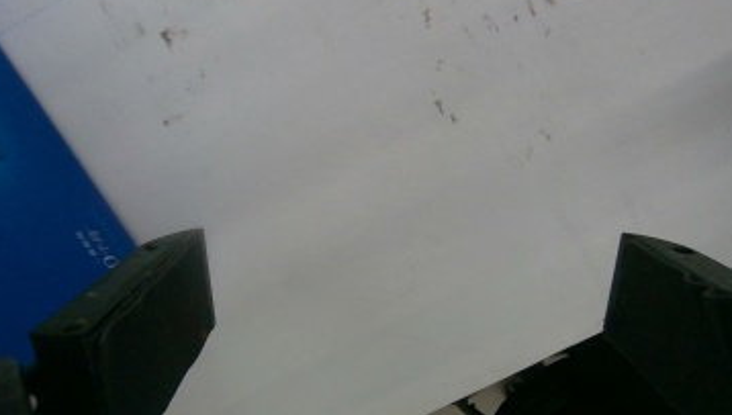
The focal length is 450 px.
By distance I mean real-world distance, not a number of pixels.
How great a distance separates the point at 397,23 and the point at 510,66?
6.3cm

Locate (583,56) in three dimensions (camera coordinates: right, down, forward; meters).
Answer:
(0.114, -0.079, 0.235)

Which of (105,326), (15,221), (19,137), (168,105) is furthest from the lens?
(168,105)

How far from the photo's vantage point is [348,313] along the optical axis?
256 millimetres

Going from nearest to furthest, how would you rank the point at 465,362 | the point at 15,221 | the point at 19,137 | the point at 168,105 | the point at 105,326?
the point at 105,326, the point at 15,221, the point at 19,137, the point at 168,105, the point at 465,362

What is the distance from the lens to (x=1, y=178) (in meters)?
0.179

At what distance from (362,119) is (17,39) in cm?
18.0

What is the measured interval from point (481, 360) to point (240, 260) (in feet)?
0.504

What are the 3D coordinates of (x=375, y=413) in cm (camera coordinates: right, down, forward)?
(0.6, 12.6, 26.8)

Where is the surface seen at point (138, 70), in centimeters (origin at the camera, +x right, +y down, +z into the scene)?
(-11.8, -7.1, 22.9)

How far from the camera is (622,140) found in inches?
9.56

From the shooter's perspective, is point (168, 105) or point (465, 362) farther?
point (465, 362)

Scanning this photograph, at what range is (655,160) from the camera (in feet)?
0.804

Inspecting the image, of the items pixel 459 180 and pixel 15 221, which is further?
pixel 459 180

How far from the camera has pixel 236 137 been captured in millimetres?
236

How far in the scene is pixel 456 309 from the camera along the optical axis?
0.844ft

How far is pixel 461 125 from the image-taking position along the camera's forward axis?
0.784 feet

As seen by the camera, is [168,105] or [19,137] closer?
[19,137]

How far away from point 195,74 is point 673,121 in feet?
0.842

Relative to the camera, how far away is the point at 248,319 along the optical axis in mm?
255

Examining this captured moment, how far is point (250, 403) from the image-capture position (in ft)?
0.867

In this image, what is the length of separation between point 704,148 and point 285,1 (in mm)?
239

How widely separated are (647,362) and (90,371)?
3.73 inches
